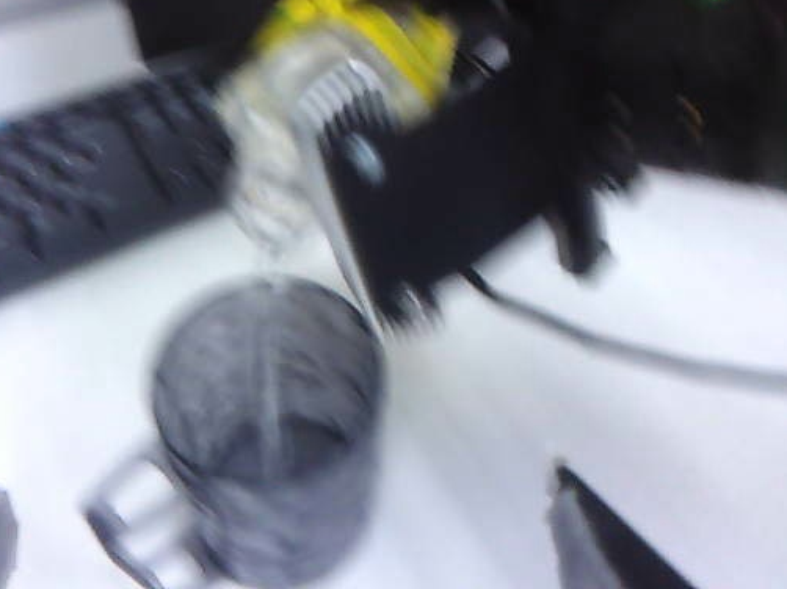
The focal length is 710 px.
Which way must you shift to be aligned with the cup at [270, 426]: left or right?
Left.
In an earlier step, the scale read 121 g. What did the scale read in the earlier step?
The scale read 121 g.
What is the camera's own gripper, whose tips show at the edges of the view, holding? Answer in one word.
Nothing
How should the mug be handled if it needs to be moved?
Grip it by its handle or sides and keep it upright so that nothing inside spills.
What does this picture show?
A blurry view of a black mechanical device beside a clear container with a yellow part, above an open grey mug on a white surface, with a dark keyboard-like object to the left.
